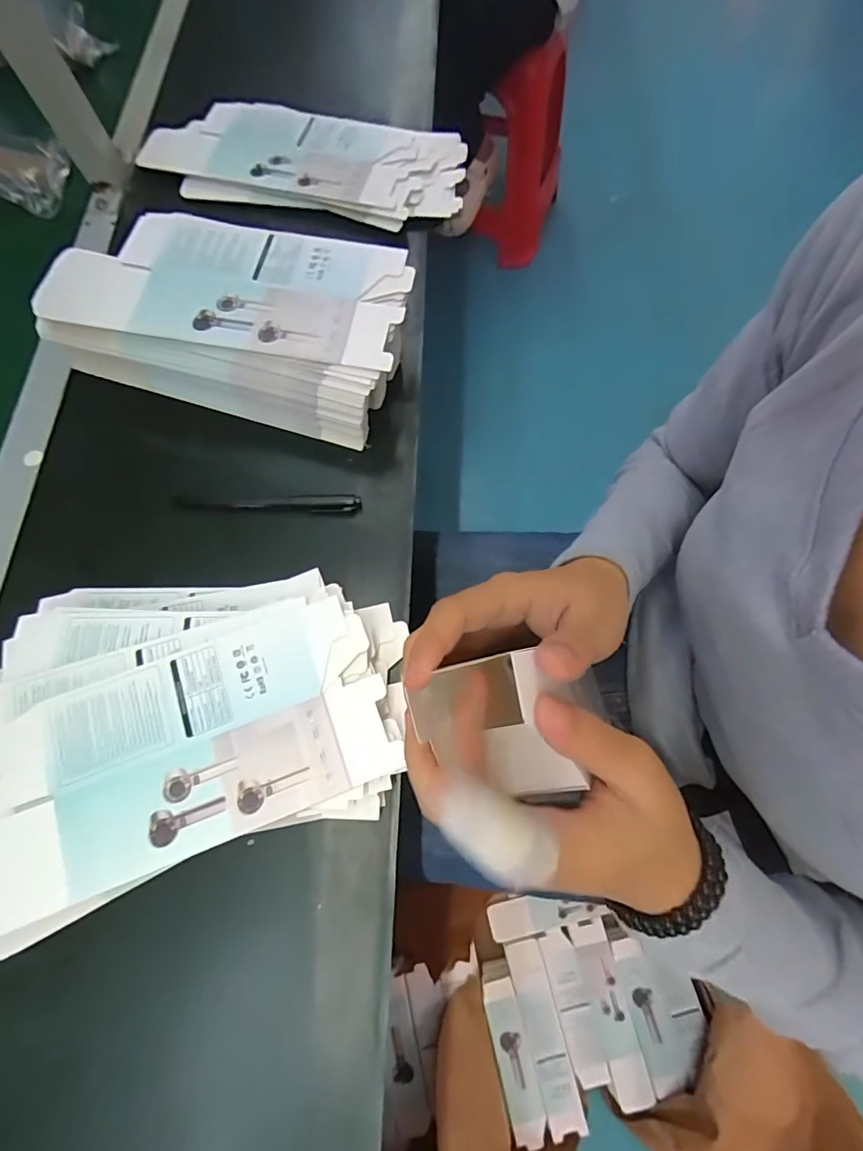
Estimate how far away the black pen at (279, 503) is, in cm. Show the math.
Edges: (173, 504), (363, 506)
Real span parallel to the image plane ≈ 15.0 cm
Span in the image = √((363 − 173)² + (506 − 504)²) = 190 px
Focal length ≈ 490 px
Distance = focal length × real span ÷ span in the image = 490 × 15.0 ÷ 190 = 38.7 cm
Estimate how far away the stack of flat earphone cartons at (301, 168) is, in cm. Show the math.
Edges: (146, 140), (460, 187)
Real span parallel to the image plane ≈ 32.1 cm
Span in the image = √((460 − 146)² + (187 − 140)²) = 317 px
Distance = focal length × real span ÷ span in the image = 490 × 32.1 ÷ 317 = 49.6 cm
